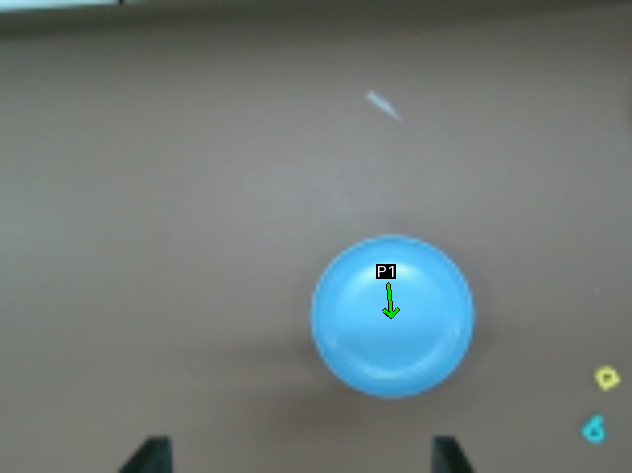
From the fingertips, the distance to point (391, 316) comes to 40.5 centimeters.
